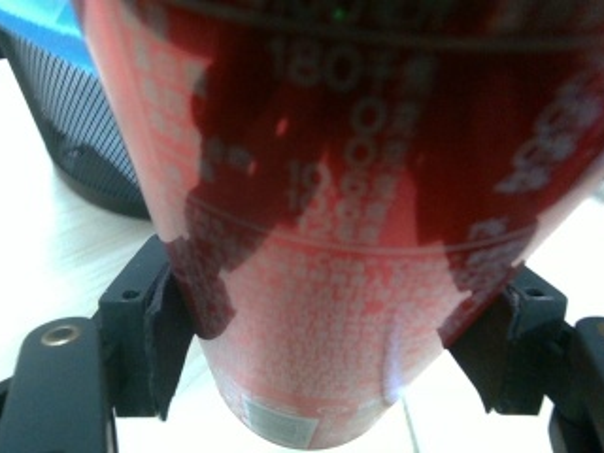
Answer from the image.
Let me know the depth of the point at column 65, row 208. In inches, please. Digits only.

10.0

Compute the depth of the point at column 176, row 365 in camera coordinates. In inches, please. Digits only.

3.2

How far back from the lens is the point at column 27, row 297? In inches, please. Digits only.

8.1

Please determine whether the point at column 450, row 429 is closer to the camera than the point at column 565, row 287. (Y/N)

Y

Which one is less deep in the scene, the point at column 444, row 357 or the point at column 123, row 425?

point at column 123, row 425

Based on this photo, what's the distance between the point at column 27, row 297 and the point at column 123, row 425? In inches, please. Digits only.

3.6

